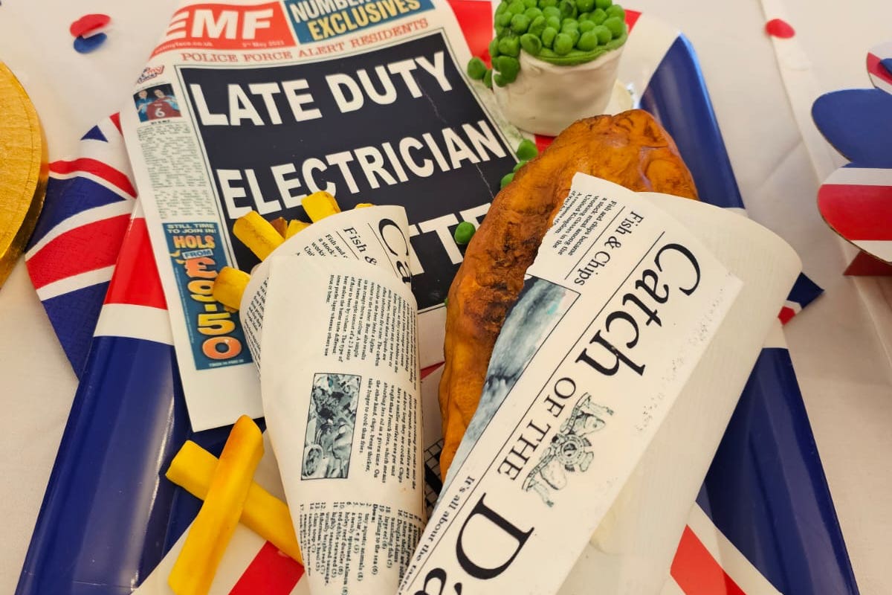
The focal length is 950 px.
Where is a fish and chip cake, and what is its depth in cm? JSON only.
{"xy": [522, 236], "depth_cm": 48.7}
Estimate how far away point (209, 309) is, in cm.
54.0
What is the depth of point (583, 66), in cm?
58.7
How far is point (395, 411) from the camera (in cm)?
44.9
